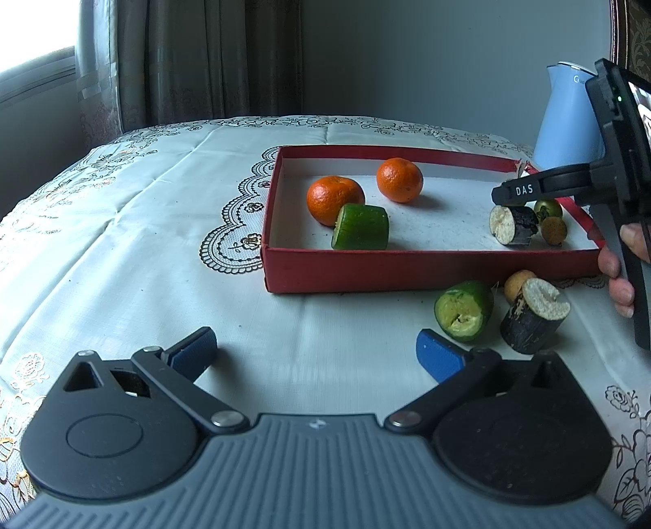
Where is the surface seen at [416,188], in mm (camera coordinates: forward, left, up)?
(256, -88, 63)

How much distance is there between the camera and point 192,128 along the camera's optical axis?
0.512 m

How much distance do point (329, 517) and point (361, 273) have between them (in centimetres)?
14.0

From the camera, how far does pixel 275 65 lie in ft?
3.373

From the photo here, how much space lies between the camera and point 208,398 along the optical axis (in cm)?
6.9

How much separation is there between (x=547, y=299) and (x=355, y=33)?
4.077 feet

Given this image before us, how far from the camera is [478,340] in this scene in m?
0.154

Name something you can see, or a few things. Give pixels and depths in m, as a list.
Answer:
- green cucumber chunk (361, 227): 0.191 m
- small green fruit (547, 208): 0.239 m
- brown ball (554, 230): 0.219 m
- box (407, 268): 0.166 m
- dark stub (531, 319): 0.132 m
- small yellow ball (516, 280): 0.166 m

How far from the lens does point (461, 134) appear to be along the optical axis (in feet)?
1.824

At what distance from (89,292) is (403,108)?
121.7 cm

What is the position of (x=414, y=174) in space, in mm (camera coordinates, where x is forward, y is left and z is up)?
(252, -86, 74)

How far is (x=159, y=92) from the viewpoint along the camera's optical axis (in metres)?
0.605

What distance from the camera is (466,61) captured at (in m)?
0.874

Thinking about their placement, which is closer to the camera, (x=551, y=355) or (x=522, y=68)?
(x=551, y=355)

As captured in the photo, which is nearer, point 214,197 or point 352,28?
point 214,197

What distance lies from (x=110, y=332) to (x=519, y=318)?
238mm

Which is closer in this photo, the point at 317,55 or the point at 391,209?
the point at 391,209

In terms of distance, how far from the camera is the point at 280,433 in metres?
0.056
